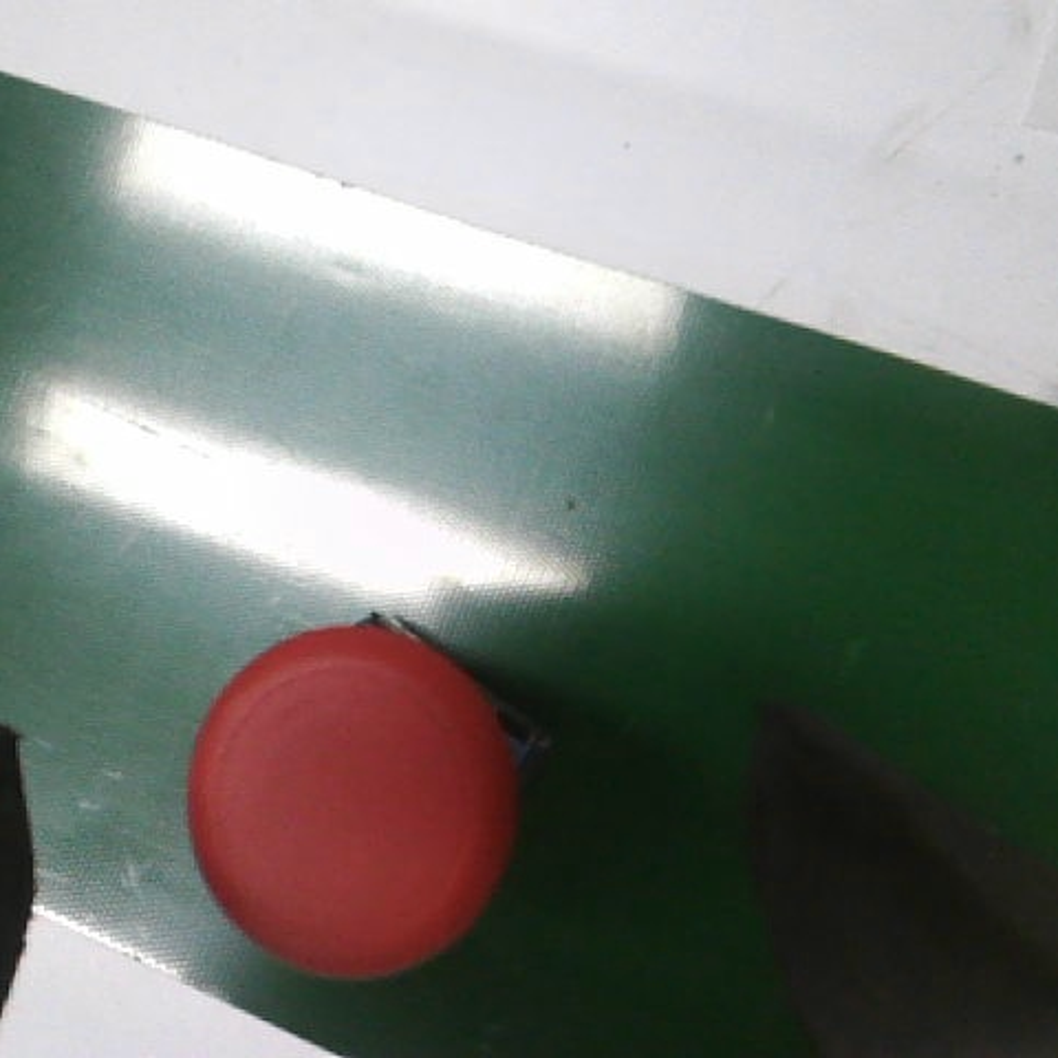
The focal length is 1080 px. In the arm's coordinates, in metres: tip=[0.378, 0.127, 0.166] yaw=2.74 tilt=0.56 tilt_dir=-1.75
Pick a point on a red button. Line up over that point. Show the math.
Red button: at (353, 781)
Spot straight below the gripper: (414, 796)
Gap right in the picture ≈ -0.007 m
Gap up in the picture ≈ 0.002 m
Picture right, in the arm's axes = (cos(yaw), sin(yaw)) = (cos(2.74), sin(2.74)) = (-0.920, 0.391)
Picture up, in the arm's axes = (-sin(yaw), cos(yaw)) = (-0.391, -0.920)
Move = gap right * picture right + gap up * picture up = -0.007 * (-0.920, 0.391) + 0.002 * (-0.391, -0.920) = (0.006, -0.005) m
Goal = tip + move = (0.378, 0.127) + (0.006, -0.005) = (0.384, 0.122) m
Length of the move = sqrt(0.006^2 + (-0.005)^2) = 0.008 m
Already lined up (within 0.02 m)? 0.008 < 0.02, so yes
